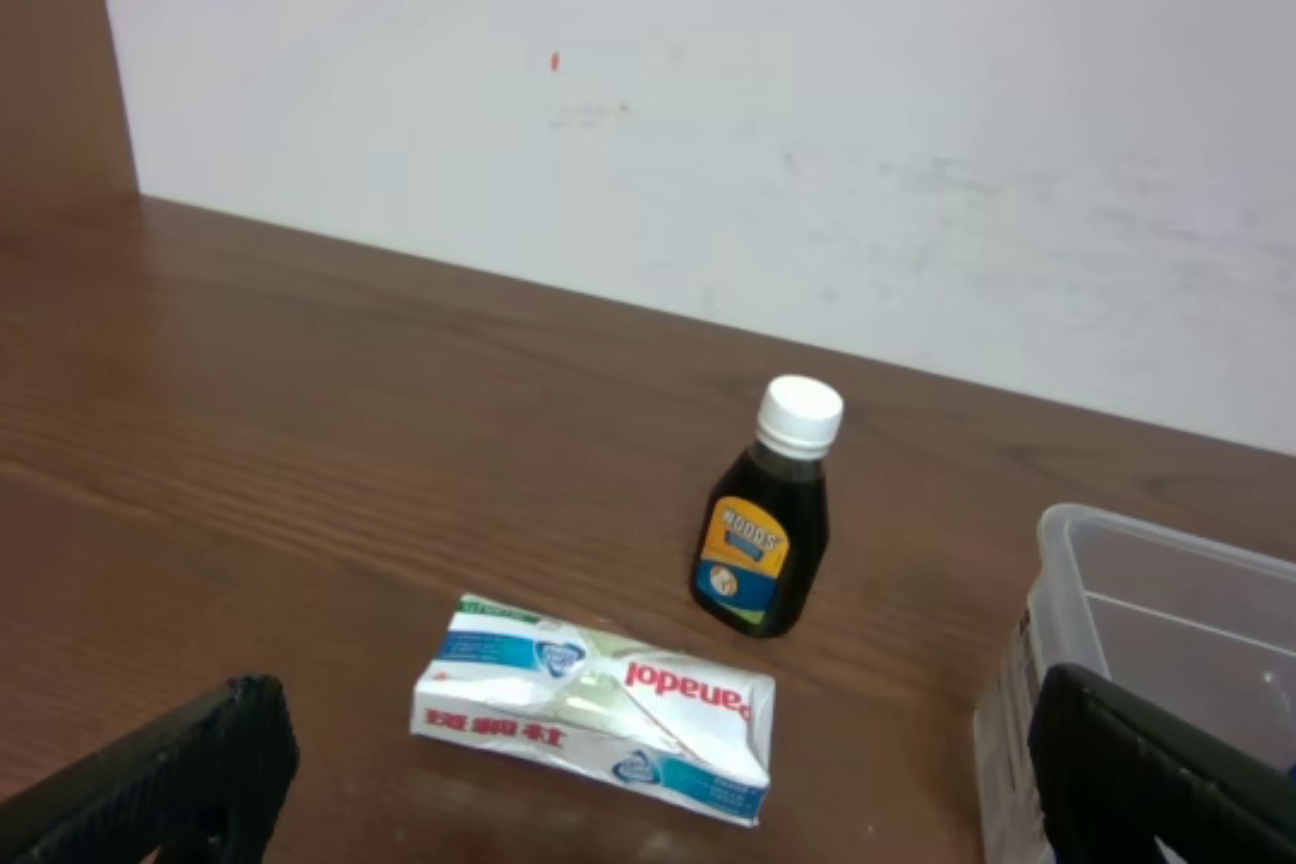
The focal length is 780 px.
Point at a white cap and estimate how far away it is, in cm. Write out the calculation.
Position in the image: (795, 421)
Endpoints: (761, 405), (836, 430)
Size in pixels = √((836 − 761)² + (430 − 405)²) = 79 px
Real size ≈ 3.0 cm
Distance = focal length × real size ÷ size in pixels = 780 × 3.0 ÷ 79 = 29.6 cm
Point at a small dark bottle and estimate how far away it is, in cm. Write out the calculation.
Position in the image: (764, 541)
Endpoints: (714, 490), (825, 519)
Size in pixels = √((825 − 714)² + (519 − 490)²) = 115 px
Real size ≈ 4.6 cm
Distance = focal length × real size ÷ size in pixels = 780 × 4.6 ÷ 115 = 31.2 cm
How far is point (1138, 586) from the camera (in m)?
0.285
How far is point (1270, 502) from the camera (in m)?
0.515
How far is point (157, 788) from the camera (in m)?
0.071
